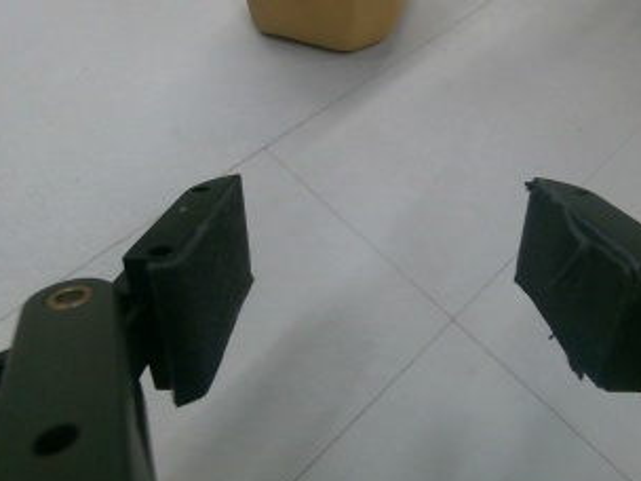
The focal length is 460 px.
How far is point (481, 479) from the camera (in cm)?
12.1
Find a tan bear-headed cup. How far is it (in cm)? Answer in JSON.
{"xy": [340, 26], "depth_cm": 18.3}
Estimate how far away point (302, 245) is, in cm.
15.2
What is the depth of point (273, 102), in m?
0.183
